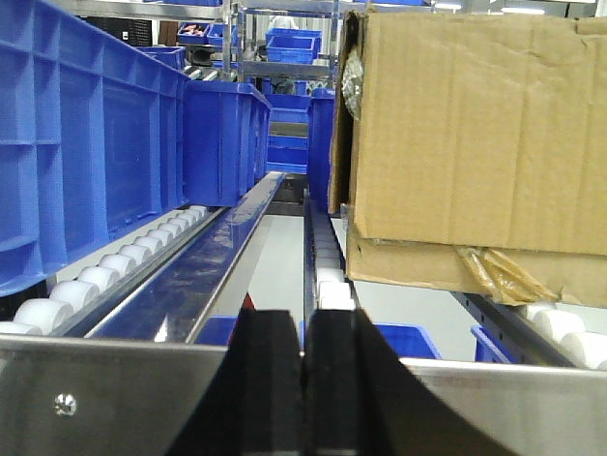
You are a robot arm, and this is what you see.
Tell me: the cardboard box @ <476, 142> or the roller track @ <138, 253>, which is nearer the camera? cardboard box
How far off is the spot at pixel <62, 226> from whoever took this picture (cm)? 31.6
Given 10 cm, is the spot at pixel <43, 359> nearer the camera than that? No.
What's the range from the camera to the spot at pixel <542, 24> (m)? 0.313
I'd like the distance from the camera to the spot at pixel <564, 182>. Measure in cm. 32.6
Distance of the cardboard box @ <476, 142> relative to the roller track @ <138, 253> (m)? 0.290
